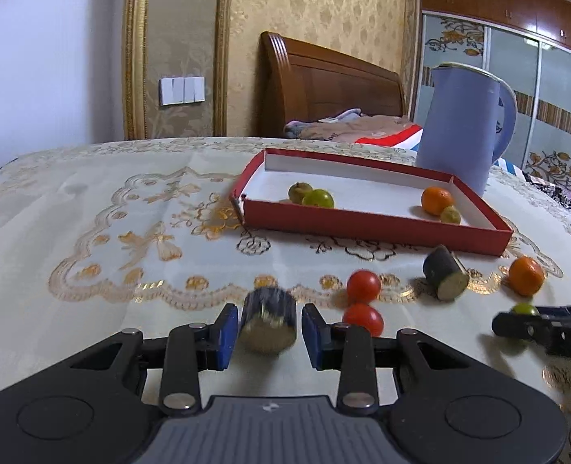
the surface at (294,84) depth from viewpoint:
126.1 cm.
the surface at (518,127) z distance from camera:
263.0 cm.
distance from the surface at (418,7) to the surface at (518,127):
175.8 cm.
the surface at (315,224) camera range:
30.0 cm.
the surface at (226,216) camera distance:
32.9 cm.
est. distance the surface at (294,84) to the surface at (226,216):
113.9 cm.
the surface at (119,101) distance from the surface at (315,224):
80.5 cm.
